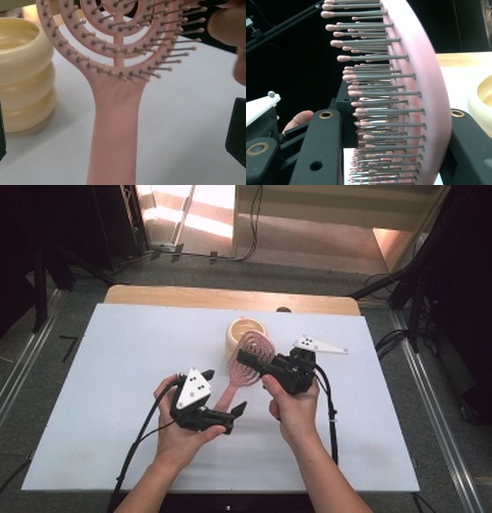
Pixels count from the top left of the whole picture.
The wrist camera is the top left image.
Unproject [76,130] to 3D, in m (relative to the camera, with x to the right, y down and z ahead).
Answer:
(-0.054, 0.044, 0.255)

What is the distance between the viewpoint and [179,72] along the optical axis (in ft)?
1.26

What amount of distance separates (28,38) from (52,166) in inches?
5.59

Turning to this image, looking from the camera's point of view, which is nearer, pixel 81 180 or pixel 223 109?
pixel 81 180

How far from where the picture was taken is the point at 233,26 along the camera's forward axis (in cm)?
13.6

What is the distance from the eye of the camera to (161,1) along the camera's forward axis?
0.371 ft

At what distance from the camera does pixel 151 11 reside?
11.3 centimetres

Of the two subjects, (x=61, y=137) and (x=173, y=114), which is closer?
(x=61, y=137)

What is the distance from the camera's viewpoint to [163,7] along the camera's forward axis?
0.374 feet

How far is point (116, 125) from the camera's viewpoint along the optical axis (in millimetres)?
117

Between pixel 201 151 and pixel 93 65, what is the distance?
7.71 inches

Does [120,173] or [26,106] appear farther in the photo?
[26,106]

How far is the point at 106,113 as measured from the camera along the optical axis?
4.52 inches

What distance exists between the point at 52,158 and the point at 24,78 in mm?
85

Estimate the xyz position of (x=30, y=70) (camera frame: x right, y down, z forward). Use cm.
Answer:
(-8.6, -2.1, 20.0)

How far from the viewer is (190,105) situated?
320 mm

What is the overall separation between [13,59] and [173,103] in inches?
8.43
